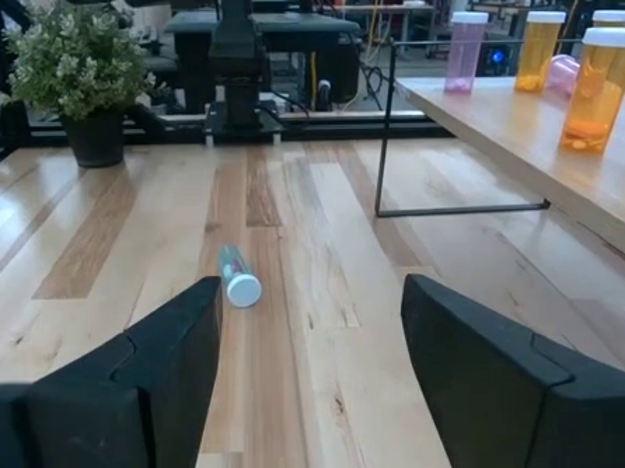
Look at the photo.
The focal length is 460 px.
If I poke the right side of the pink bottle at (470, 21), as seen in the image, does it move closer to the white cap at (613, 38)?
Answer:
No
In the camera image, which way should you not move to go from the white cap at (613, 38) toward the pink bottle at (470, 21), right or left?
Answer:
Right
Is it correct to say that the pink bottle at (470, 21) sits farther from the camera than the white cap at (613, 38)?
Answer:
Yes
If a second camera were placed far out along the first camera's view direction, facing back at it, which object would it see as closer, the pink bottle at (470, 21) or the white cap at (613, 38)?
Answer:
The pink bottle
